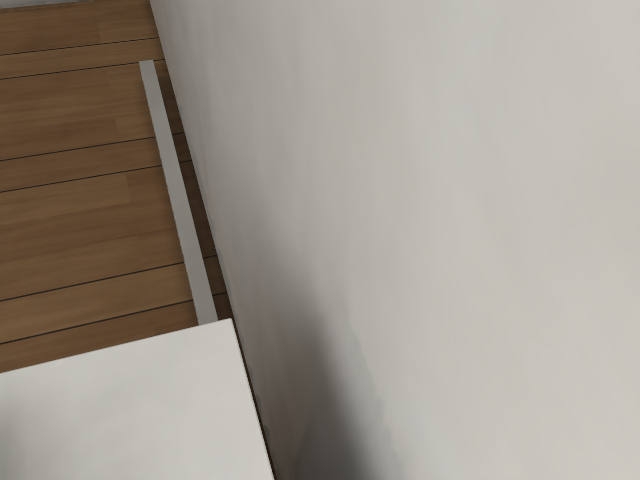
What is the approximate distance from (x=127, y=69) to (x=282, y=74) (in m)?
1.787

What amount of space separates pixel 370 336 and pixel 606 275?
28.8cm

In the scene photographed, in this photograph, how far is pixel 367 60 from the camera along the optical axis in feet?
1.205

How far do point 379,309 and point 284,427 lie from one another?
0.734m

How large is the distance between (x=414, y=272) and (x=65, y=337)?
1.435 meters

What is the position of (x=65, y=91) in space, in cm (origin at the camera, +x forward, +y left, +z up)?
(206.5, 90.7, 53.0)

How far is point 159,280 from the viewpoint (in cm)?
169.0

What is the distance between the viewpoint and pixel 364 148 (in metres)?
0.403

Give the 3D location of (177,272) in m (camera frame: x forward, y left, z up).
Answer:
(1.711, 0.421, -0.096)

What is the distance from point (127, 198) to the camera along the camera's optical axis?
1.838 meters

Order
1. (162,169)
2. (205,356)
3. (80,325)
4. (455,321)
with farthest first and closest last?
(162,169) → (80,325) → (205,356) → (455,321)

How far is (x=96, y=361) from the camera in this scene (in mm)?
501

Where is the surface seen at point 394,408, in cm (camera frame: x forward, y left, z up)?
(45.6, -5.9, -13.3)

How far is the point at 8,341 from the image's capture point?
60.73 inches

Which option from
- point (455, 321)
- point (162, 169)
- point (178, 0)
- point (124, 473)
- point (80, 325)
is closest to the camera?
point (455, 321)

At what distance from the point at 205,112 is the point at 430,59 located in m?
1.061

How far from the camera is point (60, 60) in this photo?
7.050 feet

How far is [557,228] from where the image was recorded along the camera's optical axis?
0.224 meters

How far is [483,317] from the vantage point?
0.293 meters

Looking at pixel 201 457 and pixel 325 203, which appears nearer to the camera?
pixel 201 457

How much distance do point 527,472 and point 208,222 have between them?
1611 millimetres

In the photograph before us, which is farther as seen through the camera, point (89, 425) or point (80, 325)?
point (80, 325)

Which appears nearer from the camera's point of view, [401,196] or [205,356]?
[401,196]
